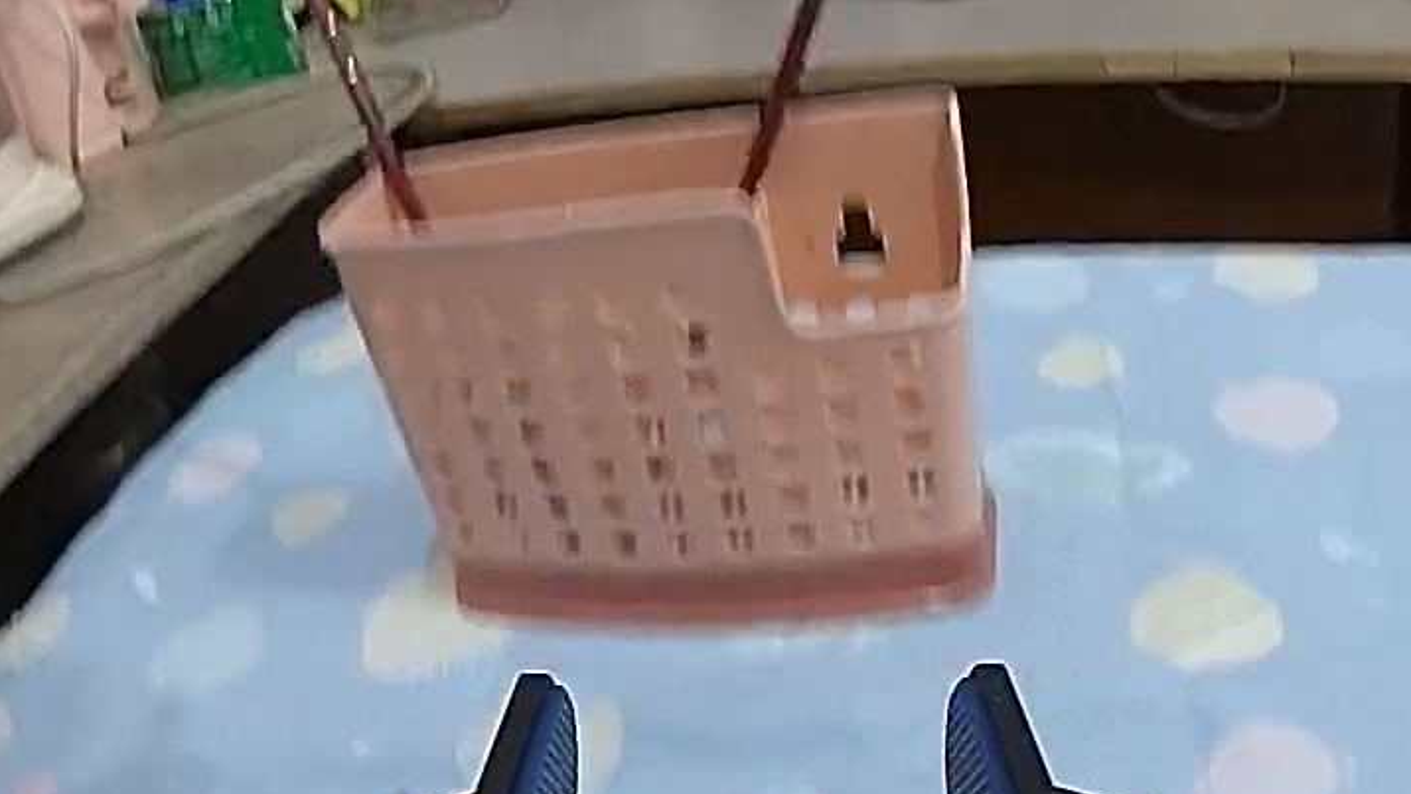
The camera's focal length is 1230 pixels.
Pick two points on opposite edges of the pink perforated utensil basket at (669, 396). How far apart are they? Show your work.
Actual span ≈ 15.9 cm
Edges: (633, 121), (690, 620)
Apparent span = sqrt((690 - 633)^2 + (620 - 121)^2) = 502 px
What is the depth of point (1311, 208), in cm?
81.4
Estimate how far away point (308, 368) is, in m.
0.595
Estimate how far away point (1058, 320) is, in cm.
50.7
